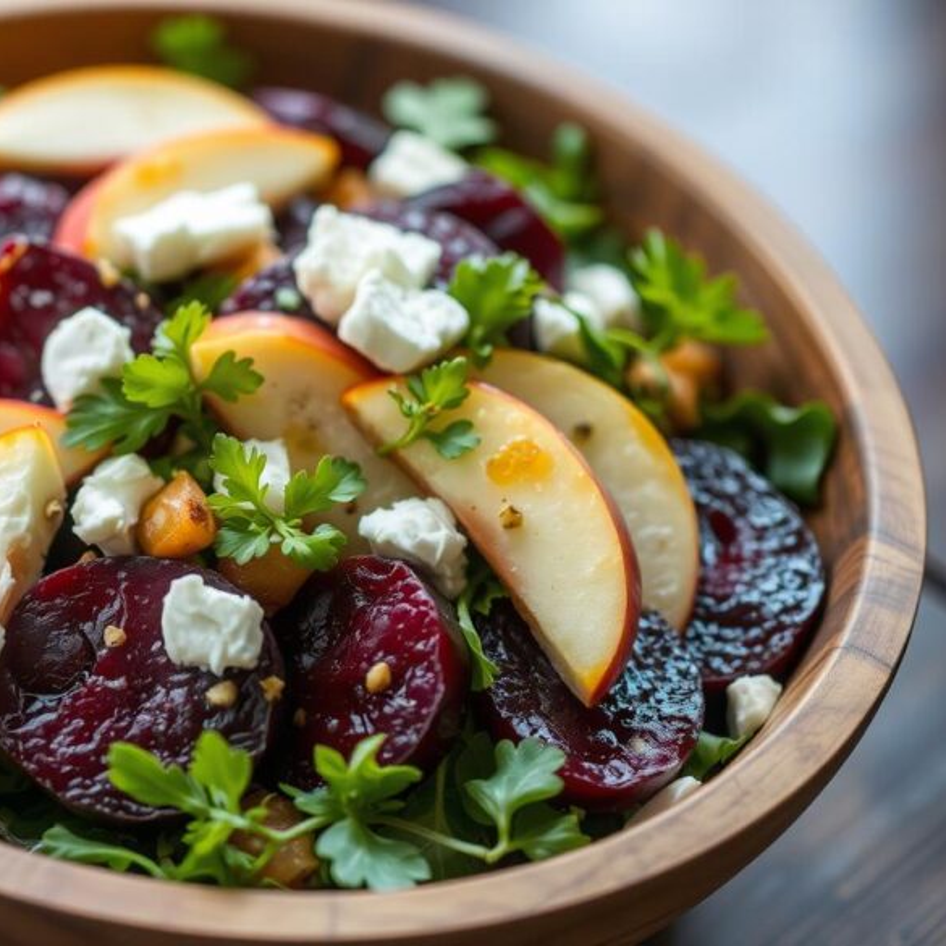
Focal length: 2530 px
Depth estimate for the white cheese chunk at <190, 230>, please. [centimeters]
49.2 centimetres
Of the two, the spot at <16, 573> and the spot at <943, 799>, which one is farther back?
the spot at <943, 799>
How do the spot at <81, 139> and the salad compare, which is closer to the camera?
the salad
Straight-line distance, the salad at <236, 481> to the white cheese chunk at <190, 230>? [centimeters]
6.8 centimetres
Report the depth value at the roasted beet slice at <114, 683>. [centimeters]
43.4 centimetres
How far apart, point to point, are the spot at <943, 799> and the roasted beet slice at <114, 683>? [centimeters]
20.0 centimetres
